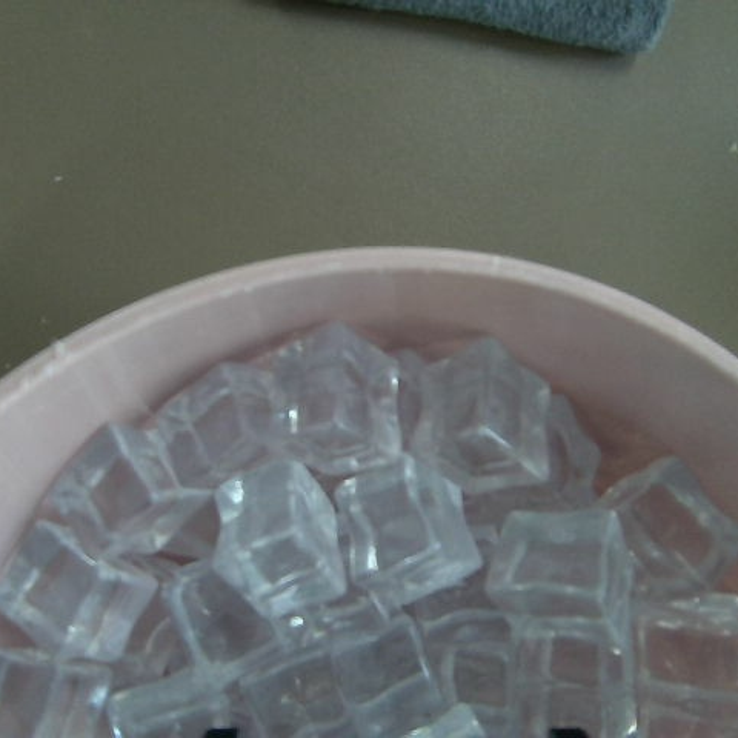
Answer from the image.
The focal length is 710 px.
Question: Does the ice at pixel (79,603) measure less than 3 inches from side to side?
[1] No
[2] Yes
Answer: [2] Yes

Question: distance camera the ice at pixel (79,603)
[1] 3 inches
[2] 6 inches
Answer: [2] 6 inches

